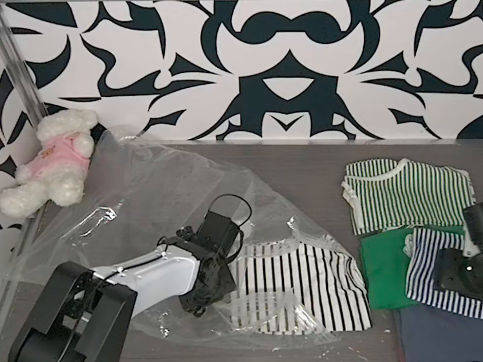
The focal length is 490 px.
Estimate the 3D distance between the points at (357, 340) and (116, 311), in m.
0.551
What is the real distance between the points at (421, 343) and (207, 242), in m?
0.418
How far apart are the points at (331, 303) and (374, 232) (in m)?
0.190
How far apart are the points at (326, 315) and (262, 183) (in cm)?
31.6
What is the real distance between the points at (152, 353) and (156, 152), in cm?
48.6
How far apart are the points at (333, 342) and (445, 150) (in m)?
0.621
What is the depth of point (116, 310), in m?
0.488
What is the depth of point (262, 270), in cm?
99.4
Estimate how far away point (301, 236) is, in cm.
92.5
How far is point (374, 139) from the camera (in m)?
1.275
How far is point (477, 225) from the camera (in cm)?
66.5
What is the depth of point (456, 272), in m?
0.750
